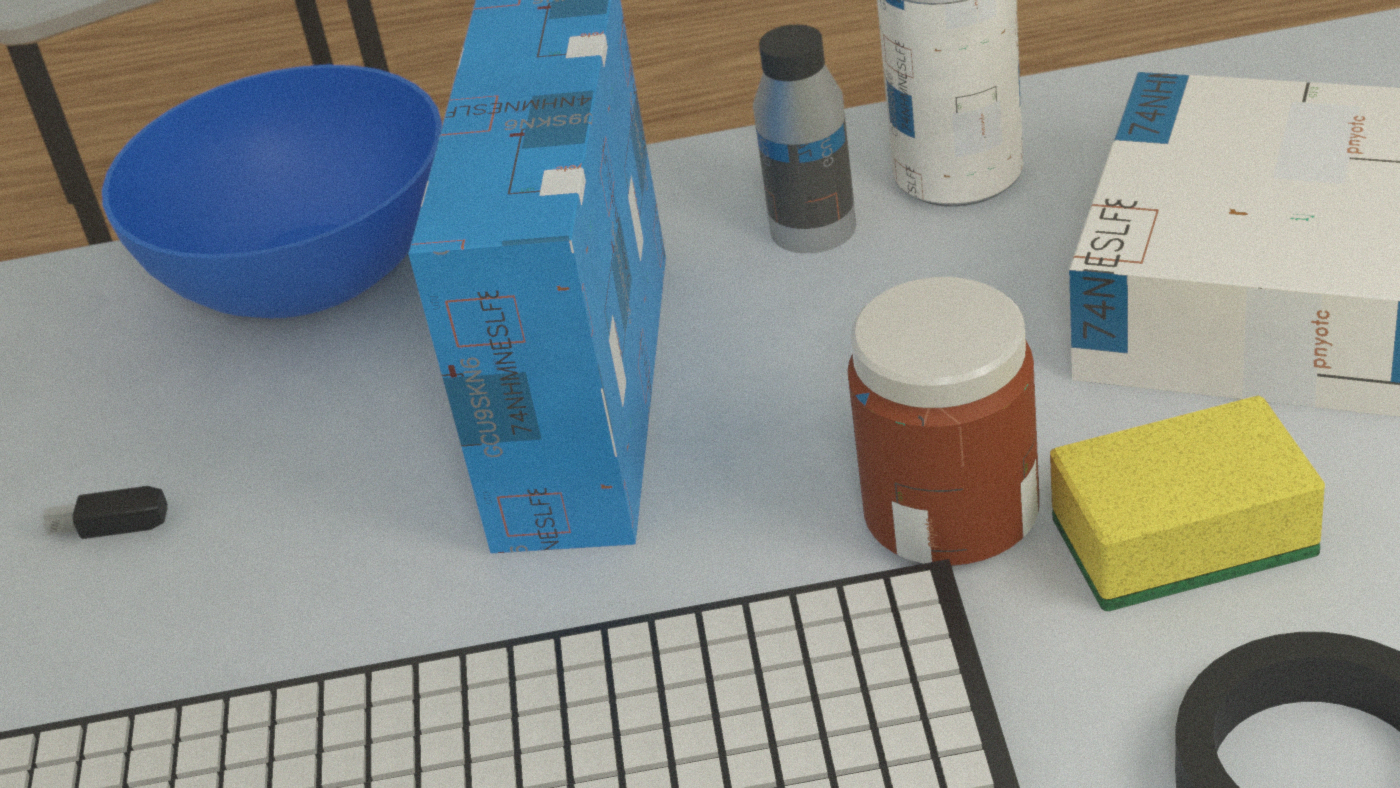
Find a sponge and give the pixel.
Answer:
[1186,502]

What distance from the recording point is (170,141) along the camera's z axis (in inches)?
43.05

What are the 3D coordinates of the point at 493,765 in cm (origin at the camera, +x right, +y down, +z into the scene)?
(-7.7, 13.9, 78.8)

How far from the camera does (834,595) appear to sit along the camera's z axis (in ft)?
2.731

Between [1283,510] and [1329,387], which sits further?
[1329,387]

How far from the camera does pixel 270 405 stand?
1.004 m

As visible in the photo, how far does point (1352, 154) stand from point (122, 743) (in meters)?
0.581

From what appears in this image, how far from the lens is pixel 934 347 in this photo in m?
0.810

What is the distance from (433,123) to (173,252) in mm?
152

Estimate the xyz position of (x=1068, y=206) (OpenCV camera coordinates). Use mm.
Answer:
(182, -93, 1041)

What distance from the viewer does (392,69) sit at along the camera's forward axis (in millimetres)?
3072

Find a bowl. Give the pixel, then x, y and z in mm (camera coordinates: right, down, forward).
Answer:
[277, 188], at (-225, -109, 1121)

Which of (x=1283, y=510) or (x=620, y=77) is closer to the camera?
(x=1283, y=510)

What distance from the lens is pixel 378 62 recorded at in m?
2.550

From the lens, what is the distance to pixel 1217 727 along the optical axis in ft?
2.491

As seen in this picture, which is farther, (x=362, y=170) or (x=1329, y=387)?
(x=362, y=170)

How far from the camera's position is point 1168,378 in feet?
3.018

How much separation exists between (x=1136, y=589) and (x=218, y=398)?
1.481 feet

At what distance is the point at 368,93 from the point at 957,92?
31.3 cm
